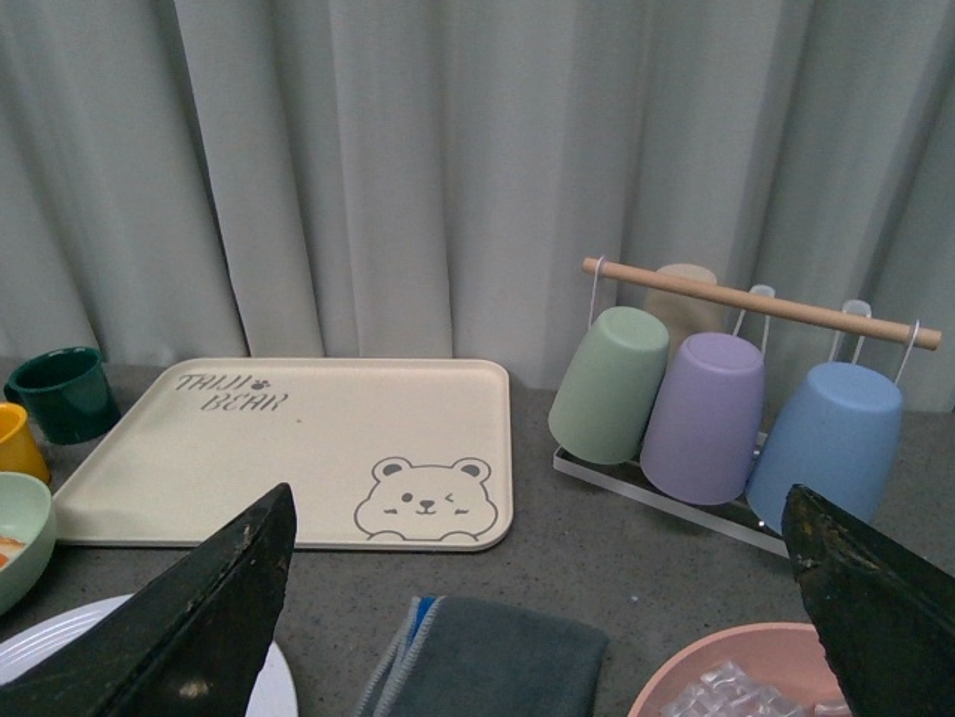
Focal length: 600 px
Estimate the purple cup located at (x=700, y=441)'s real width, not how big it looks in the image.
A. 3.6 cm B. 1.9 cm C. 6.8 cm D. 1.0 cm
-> C.
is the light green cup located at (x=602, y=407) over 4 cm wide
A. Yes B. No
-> A.
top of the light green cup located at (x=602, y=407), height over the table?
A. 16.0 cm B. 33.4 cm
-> A.
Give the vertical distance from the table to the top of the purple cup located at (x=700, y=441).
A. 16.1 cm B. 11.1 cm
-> A.
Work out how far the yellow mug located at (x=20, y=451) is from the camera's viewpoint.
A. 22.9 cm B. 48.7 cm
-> B.
